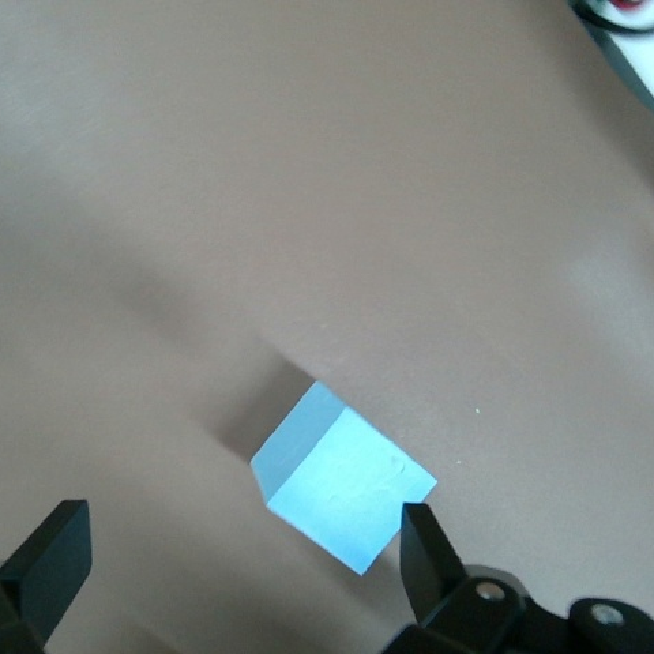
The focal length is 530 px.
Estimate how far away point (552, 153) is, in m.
0.310
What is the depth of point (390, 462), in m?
0.248
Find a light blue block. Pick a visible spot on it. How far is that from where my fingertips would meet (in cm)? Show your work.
Where the fingertips would meet: at (244, 532), depth ~ 16.4 cm
Light blue block: at (330, 473), depth ~ 24.3 cm
Ahead = object depth - fingertip depth = 24.3 - 16.4 = 7.9 cm
Right of the fingertips ~ 3.4 cm
Down from the fingertips ~ 0.3 cm
Distance = sqrt(ahead**2 + right**2 + down**2) = sqrt(7.9**2 + 3.4**2 + 0.3**2) = 8.6 cm
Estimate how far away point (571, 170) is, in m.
0.313
